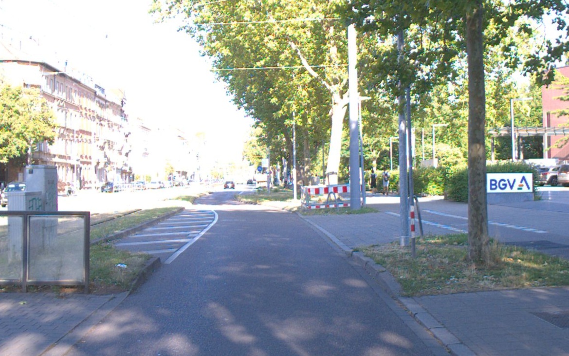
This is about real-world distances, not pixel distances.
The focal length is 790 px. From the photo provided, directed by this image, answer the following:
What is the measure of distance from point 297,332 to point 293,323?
50 cm

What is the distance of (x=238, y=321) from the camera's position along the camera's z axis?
7.95 m

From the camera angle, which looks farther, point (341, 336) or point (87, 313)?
point (87, 313)

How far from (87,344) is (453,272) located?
216 inches

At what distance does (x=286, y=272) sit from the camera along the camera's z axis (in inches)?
451

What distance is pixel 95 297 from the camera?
366 inches

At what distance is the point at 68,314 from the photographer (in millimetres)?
8166

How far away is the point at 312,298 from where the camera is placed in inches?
371

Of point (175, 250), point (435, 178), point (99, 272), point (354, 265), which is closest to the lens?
point (99, 272)

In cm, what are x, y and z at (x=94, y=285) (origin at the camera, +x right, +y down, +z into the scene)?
(-233, 125, 965)

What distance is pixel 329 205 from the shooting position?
113 ft

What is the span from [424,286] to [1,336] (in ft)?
16.5

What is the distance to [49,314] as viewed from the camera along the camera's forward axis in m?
8.04

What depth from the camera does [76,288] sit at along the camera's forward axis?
9.58 metres

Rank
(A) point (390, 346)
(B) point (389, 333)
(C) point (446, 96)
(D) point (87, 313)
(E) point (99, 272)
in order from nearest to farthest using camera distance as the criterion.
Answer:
(A) point (390, 346)
(B) point (389, 333)
(D) point (87, 313)
(E) point (99, 272)
(C) point (446, 96)

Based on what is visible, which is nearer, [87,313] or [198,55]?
[87,313]

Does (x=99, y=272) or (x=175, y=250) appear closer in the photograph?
(x=99, y=272)

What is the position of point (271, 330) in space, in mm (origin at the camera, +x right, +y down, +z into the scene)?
(-124, 1374, 7472)

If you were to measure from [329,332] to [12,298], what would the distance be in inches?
153

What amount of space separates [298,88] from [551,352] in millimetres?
37200

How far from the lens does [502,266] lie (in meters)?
11.3

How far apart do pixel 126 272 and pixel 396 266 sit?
12.9 ft

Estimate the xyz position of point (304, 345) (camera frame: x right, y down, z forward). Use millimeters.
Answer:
(176, 1381, 6849)
